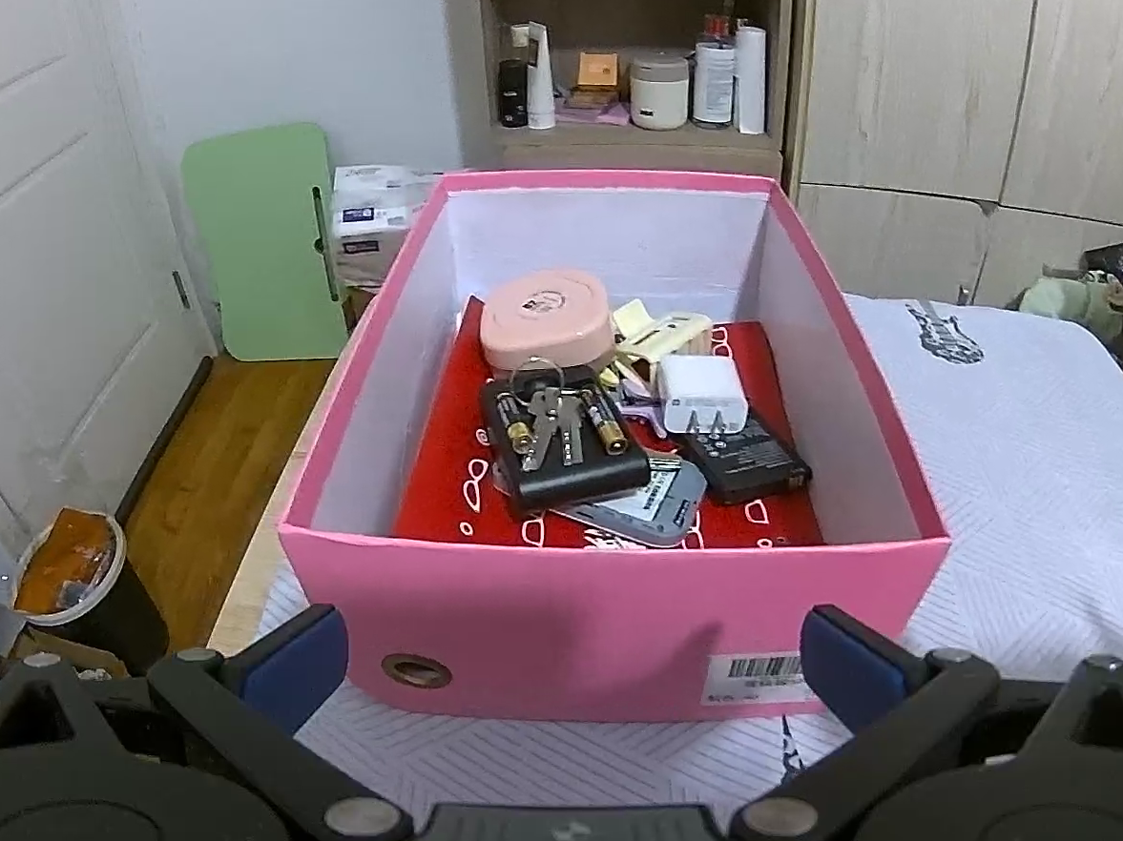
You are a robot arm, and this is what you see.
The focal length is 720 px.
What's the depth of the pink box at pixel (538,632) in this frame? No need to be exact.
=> 22cm
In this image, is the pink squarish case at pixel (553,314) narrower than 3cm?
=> nope
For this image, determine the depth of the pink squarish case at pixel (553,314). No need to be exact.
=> 38cm
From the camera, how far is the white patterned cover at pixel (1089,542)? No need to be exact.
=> 32cm
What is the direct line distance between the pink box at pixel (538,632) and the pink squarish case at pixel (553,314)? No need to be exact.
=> 21cm
